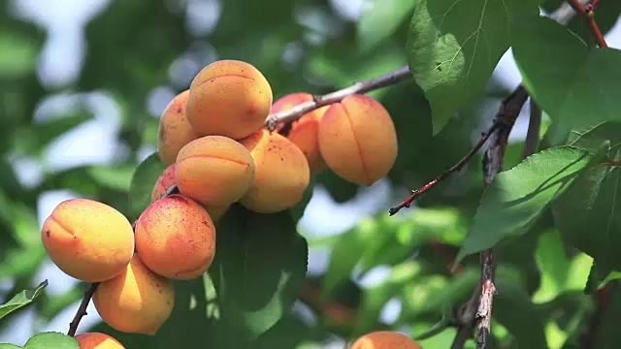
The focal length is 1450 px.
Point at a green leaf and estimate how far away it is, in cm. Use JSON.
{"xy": [257, 270], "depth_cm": 74.8}
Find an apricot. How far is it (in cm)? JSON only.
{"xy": [88, 239], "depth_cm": 66.7}
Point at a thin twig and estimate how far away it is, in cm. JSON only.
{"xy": [94, 285], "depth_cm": 68.7}
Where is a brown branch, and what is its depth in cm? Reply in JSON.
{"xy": [337, 97], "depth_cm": 76.9}
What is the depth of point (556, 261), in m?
0.952
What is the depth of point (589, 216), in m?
0.682
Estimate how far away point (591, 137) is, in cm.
66.5
